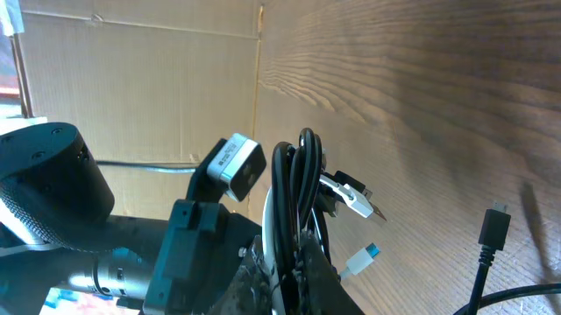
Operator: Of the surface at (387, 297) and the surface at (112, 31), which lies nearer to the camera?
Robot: surface at (387, 297)
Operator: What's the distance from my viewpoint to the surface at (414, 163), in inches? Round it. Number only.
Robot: 10
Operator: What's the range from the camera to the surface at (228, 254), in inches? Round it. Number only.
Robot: 7
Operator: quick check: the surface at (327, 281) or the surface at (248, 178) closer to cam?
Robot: surface at (327, 281)
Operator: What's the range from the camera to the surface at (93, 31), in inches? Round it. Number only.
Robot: 28
